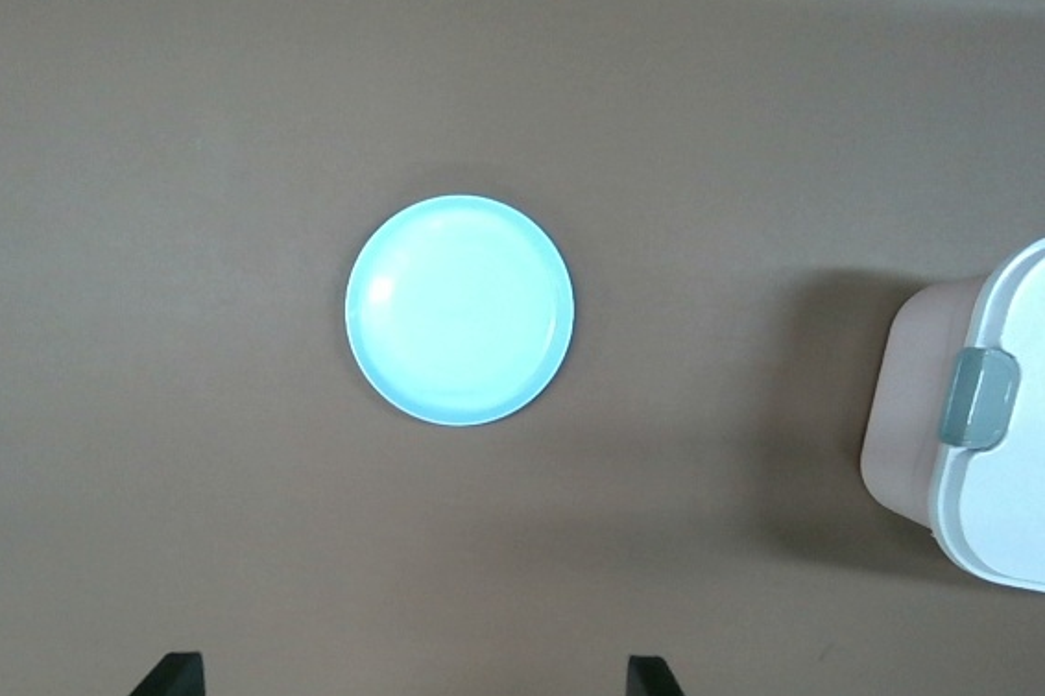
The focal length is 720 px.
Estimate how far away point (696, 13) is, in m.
0.58
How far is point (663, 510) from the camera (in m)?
0.63
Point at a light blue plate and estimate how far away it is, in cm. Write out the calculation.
Position in the image: (458, 307)
Opposite edges: (344, 311), (575, 311)
Span in pixels = 575 - 344 = 231 px
Physical span: about 18.8 cm
Depth = focal length * physical span / span in pixels = 720 * 18.8 / 231 = 58.6 cm
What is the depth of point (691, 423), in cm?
61.8
